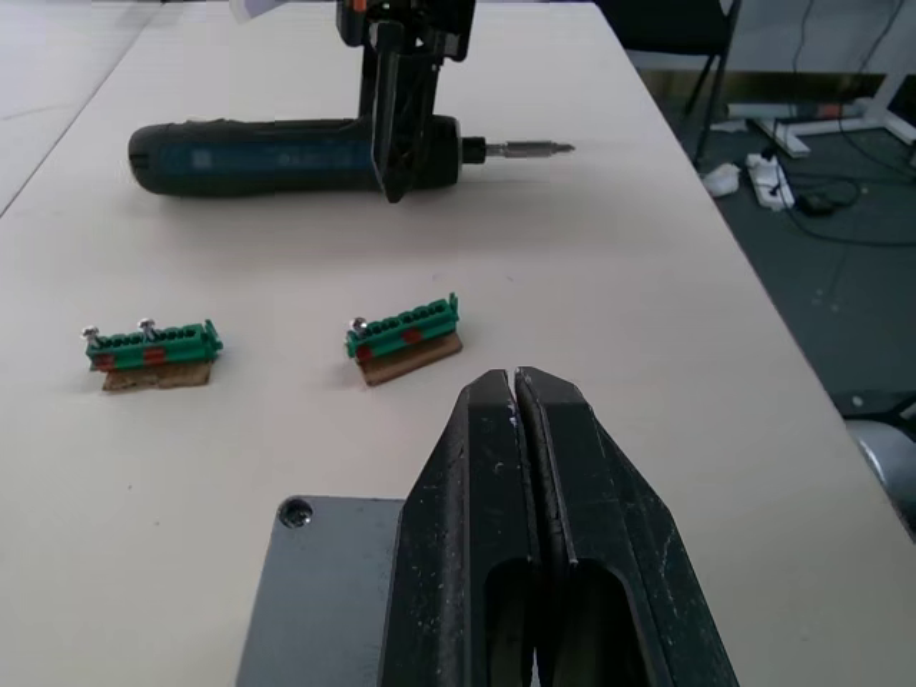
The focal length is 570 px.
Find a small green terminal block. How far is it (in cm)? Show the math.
Pixel: (150, 347)
Endpoints: (86, 349), (218, 336)
Span in the image = sqrt((218 - 86)^2 + (349 - 336)^2) = 133 px
Real span: about 4.9 cm
Depth = focal length * real span / span in the image = 570 * 4.9 / 133 = 21.0 cm
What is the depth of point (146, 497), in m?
0.198
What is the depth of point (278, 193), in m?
0.317
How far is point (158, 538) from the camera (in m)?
0.187
